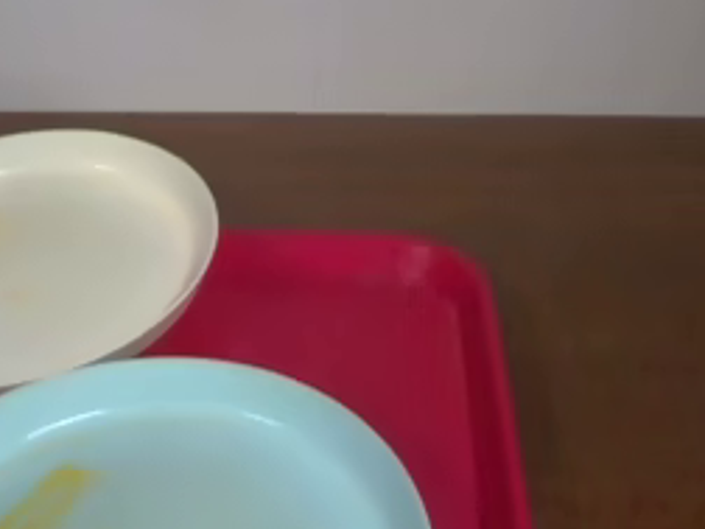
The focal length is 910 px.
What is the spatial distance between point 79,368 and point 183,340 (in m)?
0.059

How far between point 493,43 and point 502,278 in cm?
21.2

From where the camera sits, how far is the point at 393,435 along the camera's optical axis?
35.5 centimetres

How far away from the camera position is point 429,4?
1.912ft

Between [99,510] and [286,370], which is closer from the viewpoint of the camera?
[99,510]

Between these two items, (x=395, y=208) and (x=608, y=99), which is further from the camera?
(x=608, y=99)

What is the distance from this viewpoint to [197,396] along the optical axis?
0.349m

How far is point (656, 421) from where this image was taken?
0.367 m

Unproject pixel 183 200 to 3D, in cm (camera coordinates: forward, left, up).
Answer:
(44.9, 8.5, 3.2)

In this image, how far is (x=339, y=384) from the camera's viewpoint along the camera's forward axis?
380mm

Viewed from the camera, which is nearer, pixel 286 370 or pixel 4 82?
pixel 286 370

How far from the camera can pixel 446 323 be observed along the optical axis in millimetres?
415

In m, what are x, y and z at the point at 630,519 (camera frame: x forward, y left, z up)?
(0.325, -0.095, -0.087)

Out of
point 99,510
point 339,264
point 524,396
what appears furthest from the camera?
point 339,264

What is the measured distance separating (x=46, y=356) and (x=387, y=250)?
16.5cm

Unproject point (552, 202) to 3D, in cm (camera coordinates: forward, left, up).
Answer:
(51.4, -11.0, 3.5)

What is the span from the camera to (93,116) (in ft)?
2.019

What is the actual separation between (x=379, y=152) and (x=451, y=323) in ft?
0.601

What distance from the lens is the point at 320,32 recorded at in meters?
0.592

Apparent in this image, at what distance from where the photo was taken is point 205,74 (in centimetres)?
60.7

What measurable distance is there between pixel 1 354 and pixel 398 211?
0.225m

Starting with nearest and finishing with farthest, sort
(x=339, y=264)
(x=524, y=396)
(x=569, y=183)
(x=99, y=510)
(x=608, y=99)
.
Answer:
(x=99, y=510), (x=524, y=396), (x=339, y=264), (x=569, y=183), (x=608, y=99)

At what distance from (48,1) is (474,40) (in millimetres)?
282
